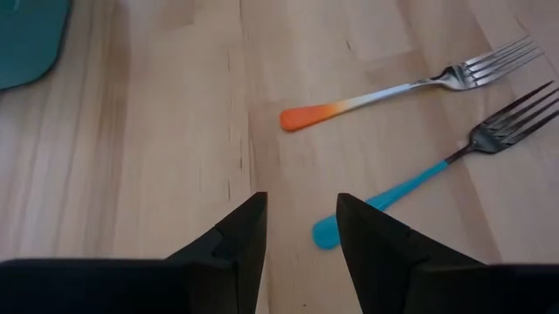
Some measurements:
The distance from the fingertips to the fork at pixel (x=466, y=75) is 17 centimeters.
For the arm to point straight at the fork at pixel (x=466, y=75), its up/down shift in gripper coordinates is 4 centimeters up.
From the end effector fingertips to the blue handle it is 8 centimeters.
